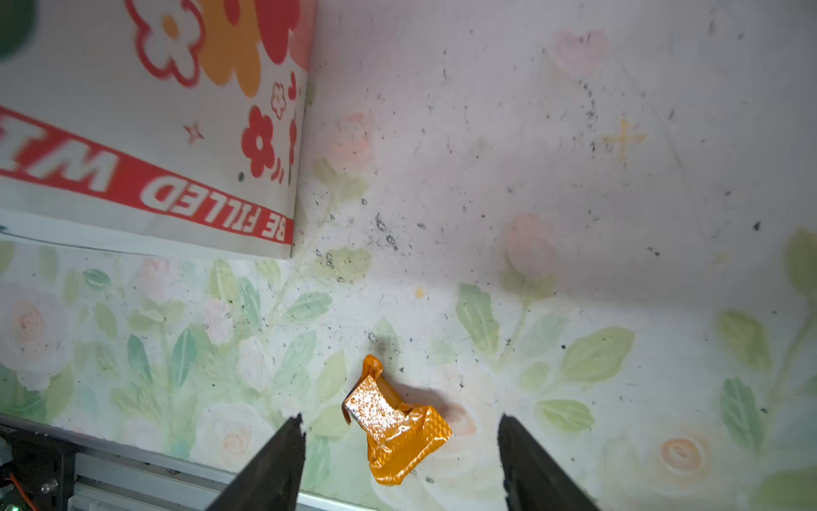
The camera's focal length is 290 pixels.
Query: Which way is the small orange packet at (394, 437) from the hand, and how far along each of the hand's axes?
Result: left: 3 mm, down: 114 mm and forward: 78 mm
